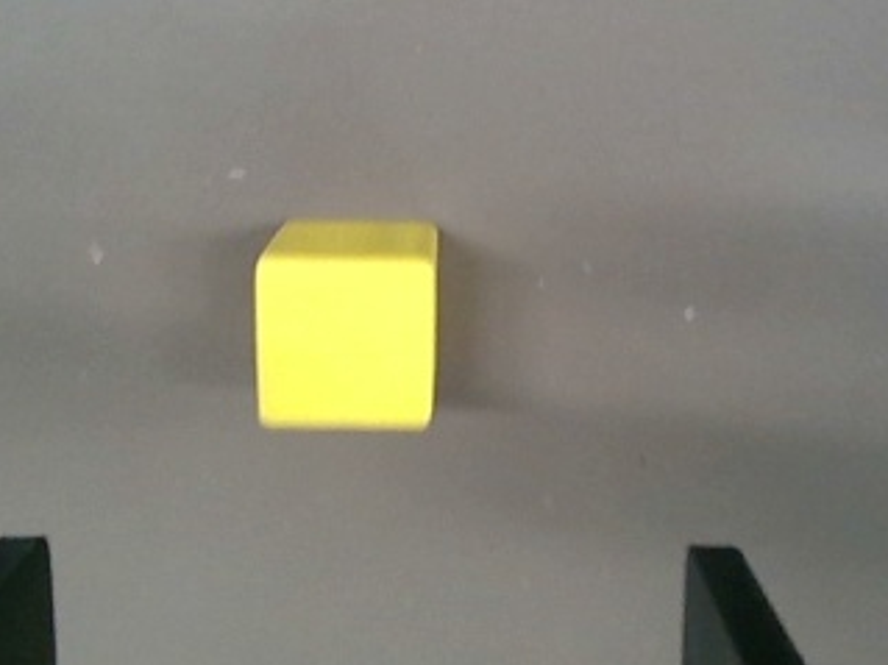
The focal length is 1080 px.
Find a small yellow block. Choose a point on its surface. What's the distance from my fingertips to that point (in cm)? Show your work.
Where the fingertips would meet: at (378, 571), depth ≈ 16.4 cm
Small yellow block: at (346, 287), depth ≈ 30.1 cm
Ahead = object depth − fingertip depth = 30.1 − 16.4 = 13.7 cm
Right of the fingertips ≈ -1.8 cm
Down from the fingertips ≈ -3.0 cm
Distance = √(ahead² + right² + down²) = √(13.7² + (-1.8)² + (-3.0)²) = 14.1 cm
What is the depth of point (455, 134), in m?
0.339
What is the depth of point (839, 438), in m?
0.353
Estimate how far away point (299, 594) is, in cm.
36.9
